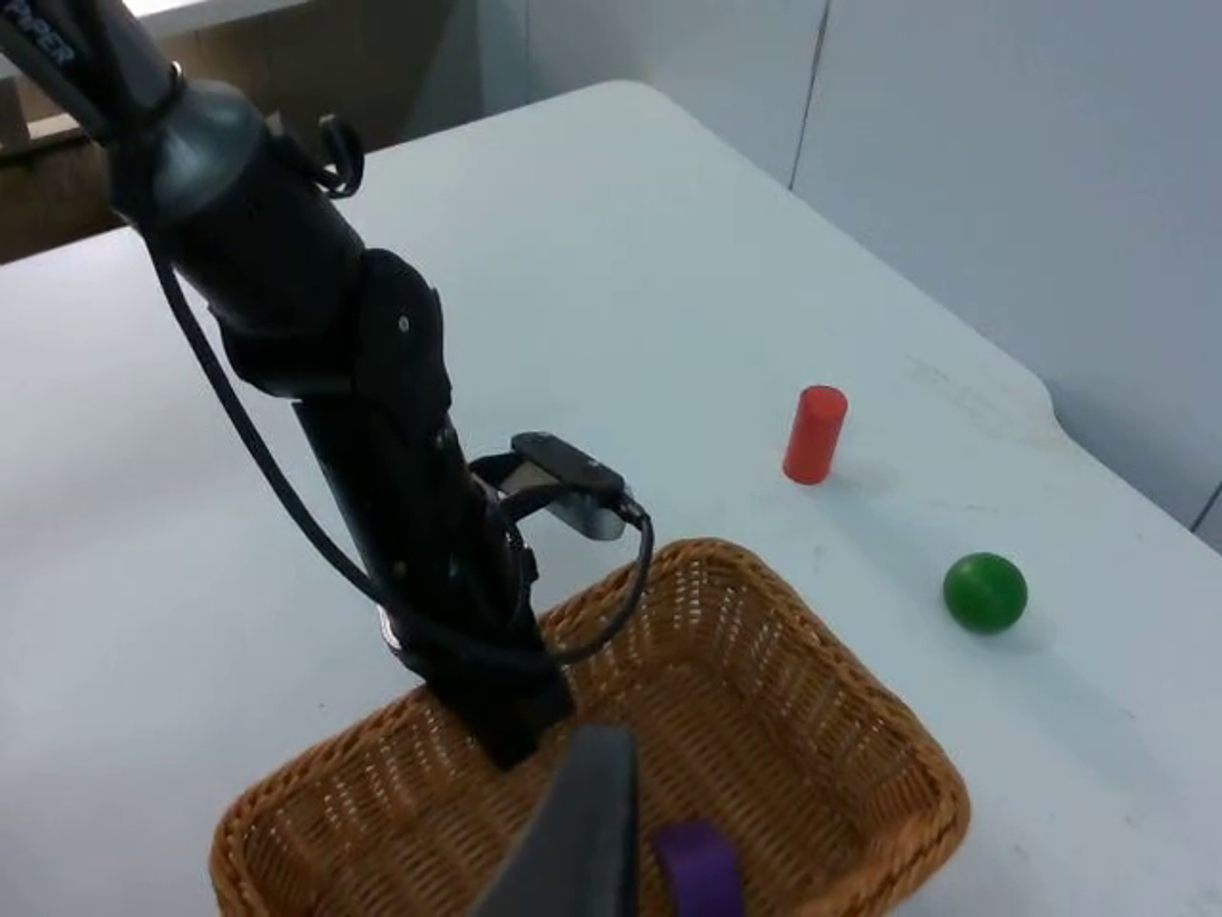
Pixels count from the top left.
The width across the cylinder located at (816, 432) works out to 2.9 centimeters.
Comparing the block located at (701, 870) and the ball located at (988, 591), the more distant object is the ball.
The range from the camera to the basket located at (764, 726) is 60.6 centimeters.
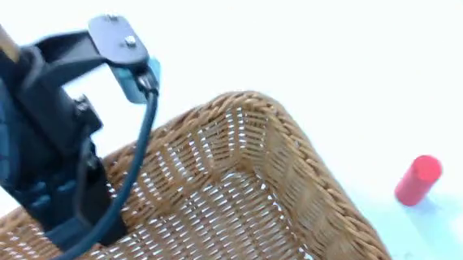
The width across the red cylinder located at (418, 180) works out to 2.7 centimeters.
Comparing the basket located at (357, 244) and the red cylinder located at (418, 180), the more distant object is the red cylinder.
